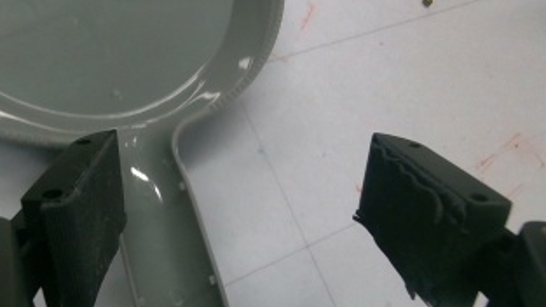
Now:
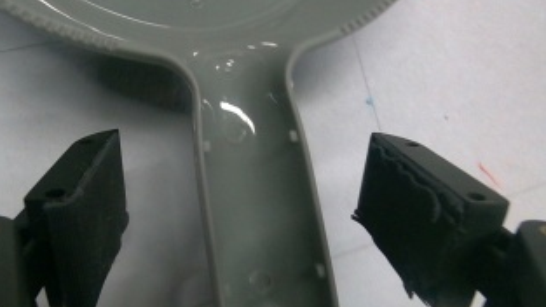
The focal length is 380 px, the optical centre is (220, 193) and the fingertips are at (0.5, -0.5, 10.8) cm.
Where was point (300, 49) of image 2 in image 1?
[184, 122]
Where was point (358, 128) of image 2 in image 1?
[255, 171]
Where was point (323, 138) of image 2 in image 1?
[227, 183]
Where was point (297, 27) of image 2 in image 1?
[189, 103]
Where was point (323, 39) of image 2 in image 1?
[204, 111]
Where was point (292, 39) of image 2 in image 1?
[181, 114]
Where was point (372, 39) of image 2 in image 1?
[257, 104]
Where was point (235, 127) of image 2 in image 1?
[144, 185]
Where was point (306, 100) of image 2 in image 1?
[208, 156]
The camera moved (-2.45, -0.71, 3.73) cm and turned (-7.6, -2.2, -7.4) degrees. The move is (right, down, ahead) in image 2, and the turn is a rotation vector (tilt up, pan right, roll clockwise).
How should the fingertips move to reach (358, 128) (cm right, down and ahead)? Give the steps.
Match in image 1: (255, 171)
Lens distortion: small
With the camera's turn undone = (255, 171) rotated by (7.6, 2.2, 7.4) degrees = (276, 125)
Shift in x = 276 − 358 = -82 px
Pixels from centre = 276 − 220 = 56 px
Depth = (focal length × move right − pixels from centre × move ahead) / shift = (380 × (-2.45) − 56 × 3.73) / (-82) = (-931 − 208.88) / (-82) = -1139.88 / (-82) = 13.9 cm
Right of the camera = (x − centre x) × depth / focal length = (358 − 220) × 13.9 / 380 = 5.0 cm
Down from the camera = (y − centre y) × depth / focal length = (128 − 193) × 13.9 / 380 = -2.4 cm
Offset = (right, down, depth) − fingertips = (5.0, -2.4, 13.9) − (0.5, -0.5, 10.8) = (4.5, -1.9, 3.1) cm
Between the fingers? no
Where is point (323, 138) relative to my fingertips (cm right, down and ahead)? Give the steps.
Match in image 1: (227, 183)
Lens distortion: small
With the camera's turn undone = (227, 183) rotated by (7.6, 2.2, 7.4) degrees = (246, 134)
Shift in x = 246 − 323 = -77 px
Pixels from centre = 246 − 220 = 26 px
Depth = (focal length × move right − pixels from centre × move ahead) / shift = (380 × (-2.45) − 26 × 3.73) / (-77) = (-931 − 96.98) / (-77) = -1027.98 / (-77) = 13.4 cm
Right of the camera = (x − centre x) × depth / focal length = (323 − 220) × 13.4 / 380 = 3.6 cm
Down from the camera = (y − centre y) × depth / focal length = (138 − 193) × 13.4 / 380 = -1.9 cm
Offset = (right, down, depth) − fingertips = (3.6, -1.9, 13.4) − (0.5, -0.5, 10.8) = (3.1, -1.4, 2.6) cm
Between the fingers? no
